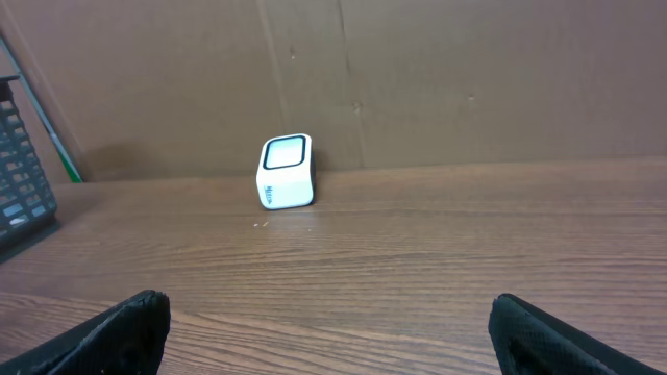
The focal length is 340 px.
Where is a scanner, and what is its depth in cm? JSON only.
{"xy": [286, 171], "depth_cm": 54.4}
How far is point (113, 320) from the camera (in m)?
0.073
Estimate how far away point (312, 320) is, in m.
0.334
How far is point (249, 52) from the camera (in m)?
0.620
